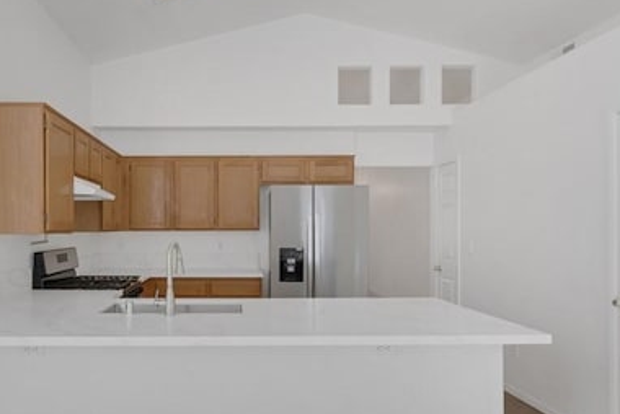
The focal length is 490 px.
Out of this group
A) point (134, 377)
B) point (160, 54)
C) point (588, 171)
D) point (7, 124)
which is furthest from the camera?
point (160, 54)

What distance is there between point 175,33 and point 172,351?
3426mm

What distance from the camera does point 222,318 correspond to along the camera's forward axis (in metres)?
2.18

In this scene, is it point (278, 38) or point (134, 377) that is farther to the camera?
point (278, 38)

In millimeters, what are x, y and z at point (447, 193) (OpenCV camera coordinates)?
(1384, -136, 5375)

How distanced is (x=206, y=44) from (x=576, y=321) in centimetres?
393

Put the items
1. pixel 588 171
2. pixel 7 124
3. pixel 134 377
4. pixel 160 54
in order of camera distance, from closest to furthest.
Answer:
pixel 134 377 → pixel 7 124 → pixel 588 171 → pixel 160 54

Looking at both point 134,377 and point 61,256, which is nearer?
point 134,377

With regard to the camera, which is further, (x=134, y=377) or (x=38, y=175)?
(x=38, y=175)

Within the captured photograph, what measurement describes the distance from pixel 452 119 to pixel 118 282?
3633 mm

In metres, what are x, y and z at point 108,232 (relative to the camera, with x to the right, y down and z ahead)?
(-2.17, 0.27, 4.94)

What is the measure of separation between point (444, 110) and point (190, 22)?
2660mm

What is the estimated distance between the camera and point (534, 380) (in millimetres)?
3886

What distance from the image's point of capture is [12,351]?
194cm

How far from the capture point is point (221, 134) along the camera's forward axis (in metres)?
5.31

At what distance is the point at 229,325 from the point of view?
205 cm

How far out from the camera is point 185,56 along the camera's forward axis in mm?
4850

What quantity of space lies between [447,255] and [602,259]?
209cm

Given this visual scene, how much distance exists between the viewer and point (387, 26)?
5063mm

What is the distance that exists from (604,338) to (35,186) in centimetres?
349

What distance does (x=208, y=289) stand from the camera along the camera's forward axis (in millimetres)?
4693

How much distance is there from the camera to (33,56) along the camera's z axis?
3140mm

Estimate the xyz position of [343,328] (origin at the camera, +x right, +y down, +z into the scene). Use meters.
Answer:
(0.13, 0.51, 2.07)
